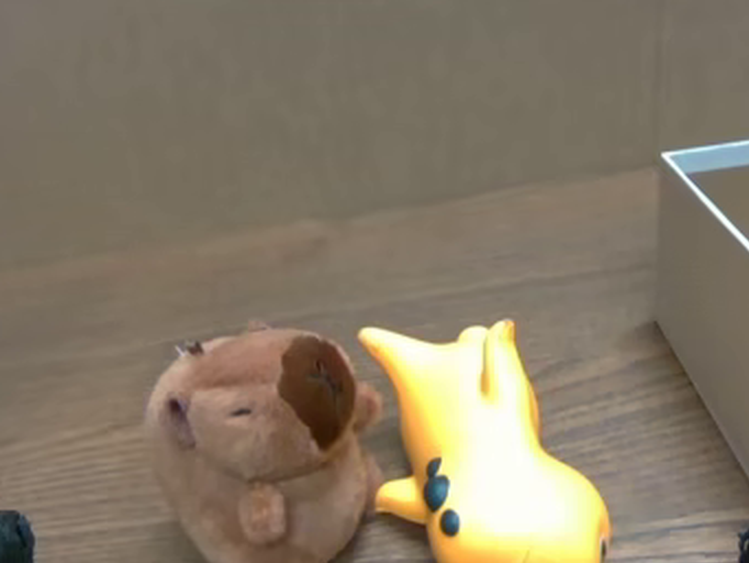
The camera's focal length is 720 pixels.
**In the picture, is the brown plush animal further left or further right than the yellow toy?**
Left.

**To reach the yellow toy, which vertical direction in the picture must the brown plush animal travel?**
Down.

